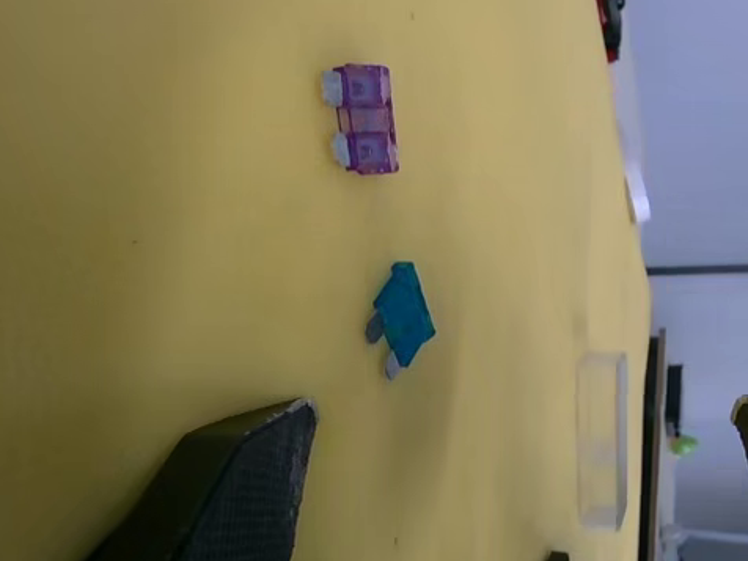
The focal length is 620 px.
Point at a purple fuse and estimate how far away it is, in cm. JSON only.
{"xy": [359, 90], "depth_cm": 11.2}
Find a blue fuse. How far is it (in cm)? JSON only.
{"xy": [399, 318], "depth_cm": 13.0}
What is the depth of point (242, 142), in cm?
8.9
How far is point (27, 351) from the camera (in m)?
0.060
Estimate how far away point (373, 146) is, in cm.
11.6
